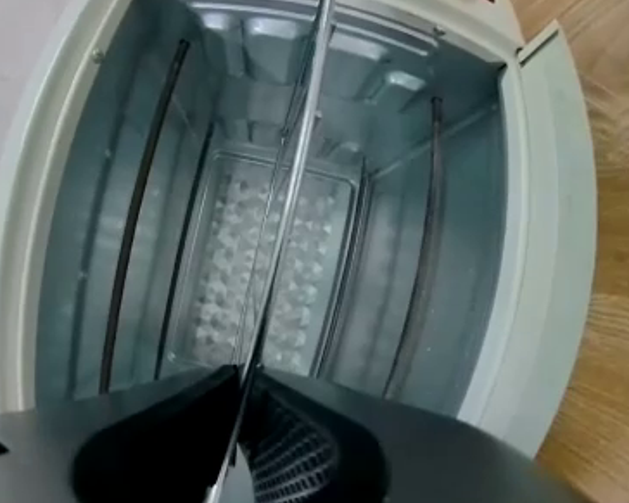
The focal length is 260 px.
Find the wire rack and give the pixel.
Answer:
[304,121]

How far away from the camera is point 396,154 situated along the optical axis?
272 millimetres

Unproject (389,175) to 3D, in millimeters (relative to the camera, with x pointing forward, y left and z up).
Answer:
(304, -89, 87)

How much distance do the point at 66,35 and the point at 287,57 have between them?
12.9 centimetres

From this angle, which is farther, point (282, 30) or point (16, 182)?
point (282, 30)

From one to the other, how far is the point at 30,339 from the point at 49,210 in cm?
6.1

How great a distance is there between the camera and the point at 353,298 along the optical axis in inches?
13.01

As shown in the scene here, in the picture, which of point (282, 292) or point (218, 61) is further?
point (282, 292)

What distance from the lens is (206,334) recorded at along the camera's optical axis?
1.021 ft

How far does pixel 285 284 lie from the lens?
0.337 metres

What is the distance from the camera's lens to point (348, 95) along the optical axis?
183mm

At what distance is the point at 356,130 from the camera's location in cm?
23.7

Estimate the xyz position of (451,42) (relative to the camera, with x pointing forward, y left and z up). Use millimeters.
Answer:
(116, -80, 108)

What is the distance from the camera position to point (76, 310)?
0.333ft

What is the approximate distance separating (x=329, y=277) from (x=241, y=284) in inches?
4.53

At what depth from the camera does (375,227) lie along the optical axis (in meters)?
0.318

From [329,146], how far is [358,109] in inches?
3.15

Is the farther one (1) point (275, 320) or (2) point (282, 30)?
(1) point (275, 320)
